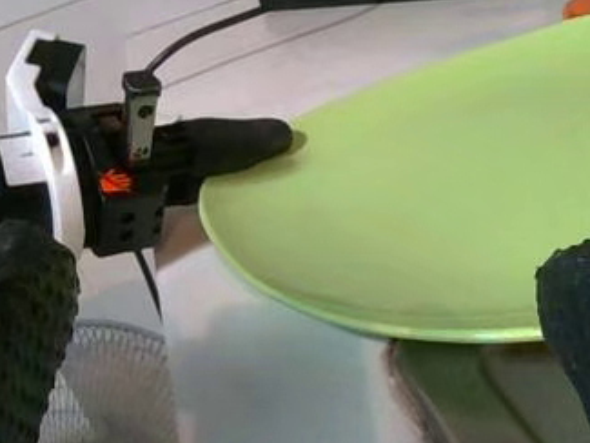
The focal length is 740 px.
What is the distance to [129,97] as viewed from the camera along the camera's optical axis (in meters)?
0.260

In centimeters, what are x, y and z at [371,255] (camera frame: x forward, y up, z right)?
(25.5, -1.1, 2.6)

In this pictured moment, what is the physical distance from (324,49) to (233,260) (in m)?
0.303

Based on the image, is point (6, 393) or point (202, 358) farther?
point (202, 358)

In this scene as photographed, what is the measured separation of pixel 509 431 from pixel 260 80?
365 mm

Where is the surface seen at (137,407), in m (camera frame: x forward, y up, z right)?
(0.768, -0.198, -0.169)

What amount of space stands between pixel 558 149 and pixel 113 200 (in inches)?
6.90

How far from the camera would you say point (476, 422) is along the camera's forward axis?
191mm

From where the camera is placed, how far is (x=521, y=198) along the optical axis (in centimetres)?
26.3

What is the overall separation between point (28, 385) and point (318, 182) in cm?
23.3

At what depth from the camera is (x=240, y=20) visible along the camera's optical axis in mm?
670

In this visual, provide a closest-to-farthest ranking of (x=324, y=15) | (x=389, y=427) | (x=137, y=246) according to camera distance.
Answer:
(x=389, y=427)
(x=137, y=246)
(x=324, y=15)

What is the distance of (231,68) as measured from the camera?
0.559m

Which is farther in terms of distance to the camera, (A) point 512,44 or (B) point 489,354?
(A) point 512,44

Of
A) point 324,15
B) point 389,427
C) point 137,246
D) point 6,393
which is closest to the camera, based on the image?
point 6,393

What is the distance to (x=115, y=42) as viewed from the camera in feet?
2.476

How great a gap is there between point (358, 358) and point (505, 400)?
5.0 centimetres

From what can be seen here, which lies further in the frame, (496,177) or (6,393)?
(496,177)

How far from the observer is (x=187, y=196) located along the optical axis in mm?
314

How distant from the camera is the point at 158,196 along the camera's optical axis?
0.296 metres

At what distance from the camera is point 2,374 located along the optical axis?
75 millimetres

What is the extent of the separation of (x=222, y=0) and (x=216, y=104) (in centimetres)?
30.9

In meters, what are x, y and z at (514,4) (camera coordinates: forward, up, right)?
(0.478, 0.144, 0.145)
